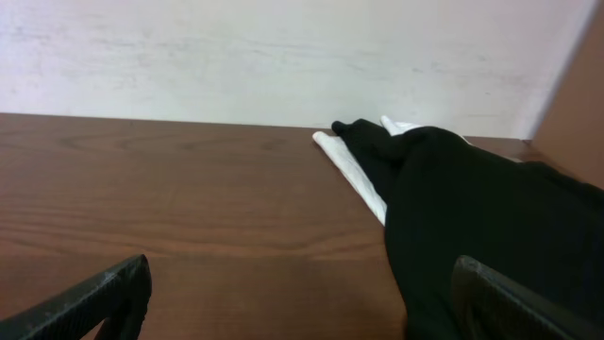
distance from camera to point x=139, y=276 ... 87mm.
point x=371, y=18 range from camera ... 527mm.
distance camera to point x=288, y=105 ... 597mm.
point x=142, y=120 camera depth ... 591mm.
point x=277, y=216 depth ... 379mm.
point x=595, y=119 depth from viewpoint ... 522mm.
point x=233, y=44 depth value ... 534mm.
